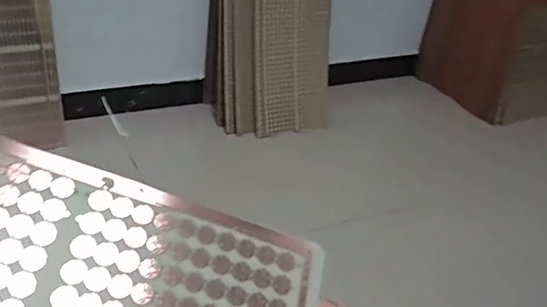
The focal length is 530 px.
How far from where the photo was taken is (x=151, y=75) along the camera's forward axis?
110.84 inches

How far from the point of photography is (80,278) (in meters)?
0.27

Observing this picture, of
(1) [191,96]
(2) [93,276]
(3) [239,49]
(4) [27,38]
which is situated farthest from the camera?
(1) [191,96]

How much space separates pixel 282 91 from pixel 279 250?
138.9 cm

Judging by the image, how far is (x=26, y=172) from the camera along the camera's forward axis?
28.8 cm

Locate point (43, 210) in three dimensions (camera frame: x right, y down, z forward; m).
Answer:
(-0.128, 0.032, 0.282)

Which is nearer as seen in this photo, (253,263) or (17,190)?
(17,190)

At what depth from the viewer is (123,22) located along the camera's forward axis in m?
2.69

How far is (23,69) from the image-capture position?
1.37m

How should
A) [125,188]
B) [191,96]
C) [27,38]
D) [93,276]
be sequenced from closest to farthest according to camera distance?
[93,276]
[125,188]
[27,38]
[191,96]

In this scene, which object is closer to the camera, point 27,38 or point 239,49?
point 27,38

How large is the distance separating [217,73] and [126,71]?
1326mm

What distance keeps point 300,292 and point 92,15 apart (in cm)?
264.4

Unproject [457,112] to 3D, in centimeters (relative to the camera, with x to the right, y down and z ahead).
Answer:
(75.2, -17.1, 233.5)

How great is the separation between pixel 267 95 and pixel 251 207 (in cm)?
38.6

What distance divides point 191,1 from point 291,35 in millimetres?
1097

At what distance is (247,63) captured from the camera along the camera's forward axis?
1598 millimetres

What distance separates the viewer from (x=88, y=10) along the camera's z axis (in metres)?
2.64

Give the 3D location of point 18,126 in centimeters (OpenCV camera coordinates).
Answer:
(-72.9, -7.7, 143.9)

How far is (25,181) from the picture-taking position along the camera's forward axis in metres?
0.28

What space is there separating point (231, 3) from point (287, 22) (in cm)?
19.0

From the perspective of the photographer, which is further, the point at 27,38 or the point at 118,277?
the point at 27,38

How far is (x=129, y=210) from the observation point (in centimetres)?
30.0
